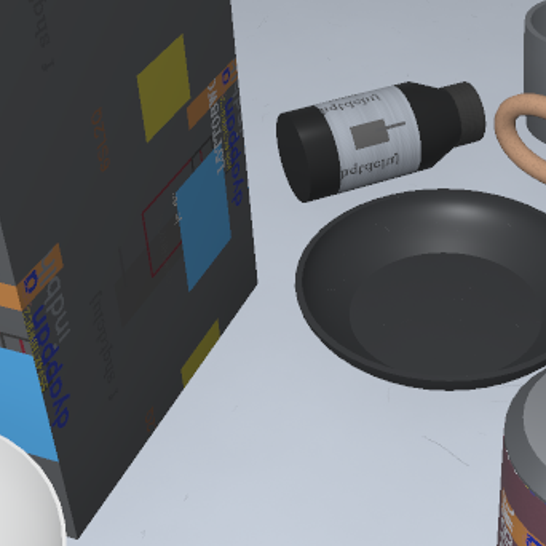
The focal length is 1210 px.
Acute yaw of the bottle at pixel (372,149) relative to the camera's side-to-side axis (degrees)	21
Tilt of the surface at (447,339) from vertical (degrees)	90
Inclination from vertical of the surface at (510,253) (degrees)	56
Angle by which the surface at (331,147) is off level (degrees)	55
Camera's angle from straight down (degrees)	51
